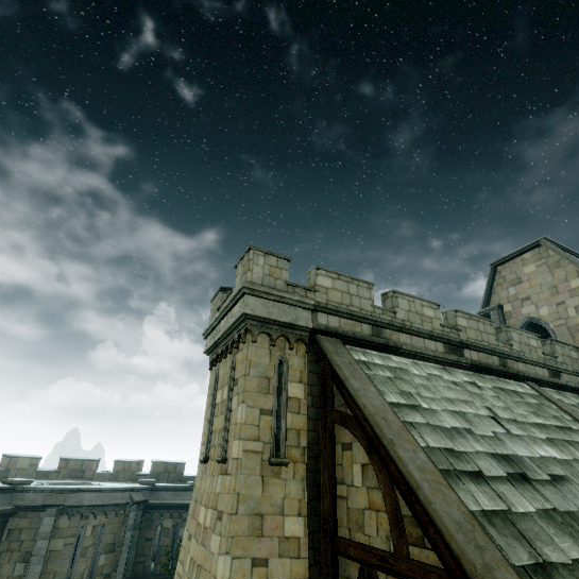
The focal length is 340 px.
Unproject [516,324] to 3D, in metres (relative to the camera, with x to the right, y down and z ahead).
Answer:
(13.07, 2.13, 19.57)

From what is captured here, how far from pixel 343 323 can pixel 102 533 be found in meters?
17.3

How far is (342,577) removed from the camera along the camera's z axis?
6.55m

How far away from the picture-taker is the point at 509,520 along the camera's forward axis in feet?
18.4

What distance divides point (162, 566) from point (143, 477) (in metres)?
5.94

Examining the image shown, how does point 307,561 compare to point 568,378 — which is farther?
point 568,378

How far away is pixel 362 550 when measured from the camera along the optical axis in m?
6.17

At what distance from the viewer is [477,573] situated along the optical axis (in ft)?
13.9

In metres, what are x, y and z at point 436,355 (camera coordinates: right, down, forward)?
(4.83, 2.24, 11.14)

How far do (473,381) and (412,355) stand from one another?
7.50 ft

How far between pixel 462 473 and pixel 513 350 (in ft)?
29.5

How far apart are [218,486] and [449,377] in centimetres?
753

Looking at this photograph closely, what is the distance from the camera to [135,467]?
23429mm

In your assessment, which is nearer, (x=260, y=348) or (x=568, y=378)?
(x=260, y=348)

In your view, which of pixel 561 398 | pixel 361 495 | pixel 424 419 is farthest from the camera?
pixel 561 398

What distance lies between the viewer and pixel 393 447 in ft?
19.7

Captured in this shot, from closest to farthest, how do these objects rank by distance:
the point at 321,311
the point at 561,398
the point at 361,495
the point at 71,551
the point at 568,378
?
the point at 361,495 → the point at 321,311 → the point at 561,398 → the point at 568,378 → the point at 71,551

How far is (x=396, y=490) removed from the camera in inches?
234

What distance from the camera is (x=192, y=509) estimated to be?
9098 mm

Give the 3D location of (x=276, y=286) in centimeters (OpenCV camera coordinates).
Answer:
(-35, -3, 941)

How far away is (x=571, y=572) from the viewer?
506 cm

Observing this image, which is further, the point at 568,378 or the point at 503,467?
the point at 568,378

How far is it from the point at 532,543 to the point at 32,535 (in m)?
20.0
